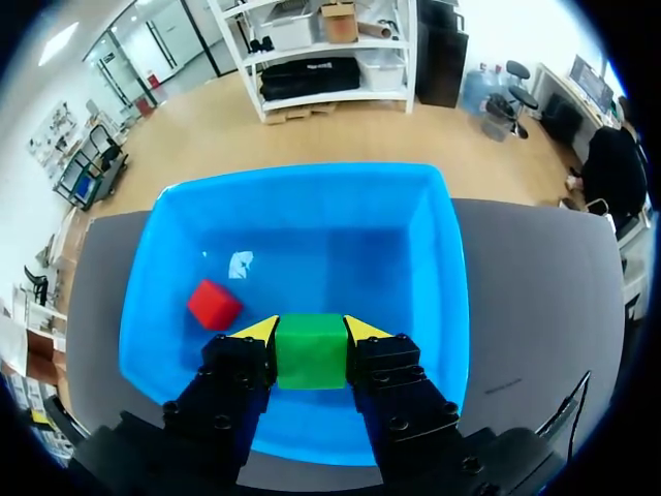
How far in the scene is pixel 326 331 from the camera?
0.094 meters

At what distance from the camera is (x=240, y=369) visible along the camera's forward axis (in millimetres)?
63

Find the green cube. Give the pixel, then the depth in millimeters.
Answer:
(310, 355), 88 millimeters

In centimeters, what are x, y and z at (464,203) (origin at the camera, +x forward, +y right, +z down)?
(18.1, 14.5, -3.8)

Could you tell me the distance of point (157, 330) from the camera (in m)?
0.139

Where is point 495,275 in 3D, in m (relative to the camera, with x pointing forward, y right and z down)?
(0.147, 0.158, 0.031)

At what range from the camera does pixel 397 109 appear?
1312 millimetres

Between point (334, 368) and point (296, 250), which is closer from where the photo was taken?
point (334, 368)

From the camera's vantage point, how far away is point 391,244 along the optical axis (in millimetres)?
174

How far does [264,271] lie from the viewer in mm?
184

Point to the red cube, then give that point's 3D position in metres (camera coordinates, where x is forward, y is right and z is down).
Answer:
(214, 304), at (0.148, -0.080, 0.048)

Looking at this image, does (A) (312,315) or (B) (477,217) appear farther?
(B) (477,217)

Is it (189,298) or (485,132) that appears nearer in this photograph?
(189,298)

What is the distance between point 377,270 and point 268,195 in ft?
0.332

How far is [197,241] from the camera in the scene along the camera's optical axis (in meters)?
0.202

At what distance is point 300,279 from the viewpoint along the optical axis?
0.176 meters

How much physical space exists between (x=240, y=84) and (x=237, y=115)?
0.816 metres

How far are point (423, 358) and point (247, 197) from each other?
16.5cm

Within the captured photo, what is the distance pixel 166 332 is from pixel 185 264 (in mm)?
70

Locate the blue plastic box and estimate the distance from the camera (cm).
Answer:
(310, 178), 13.5 cm
